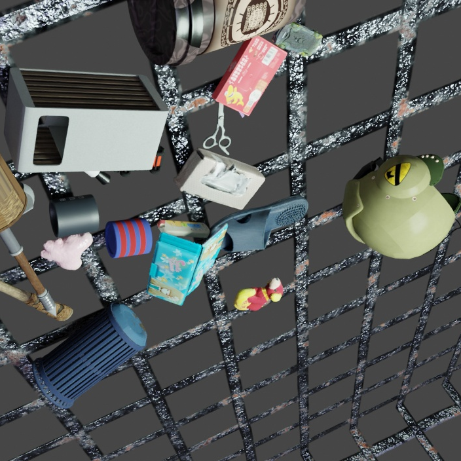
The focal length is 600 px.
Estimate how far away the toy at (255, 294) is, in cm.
159.8
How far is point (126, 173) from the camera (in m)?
1.08
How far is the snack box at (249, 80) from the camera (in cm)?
108.2
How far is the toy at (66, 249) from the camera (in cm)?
119.4
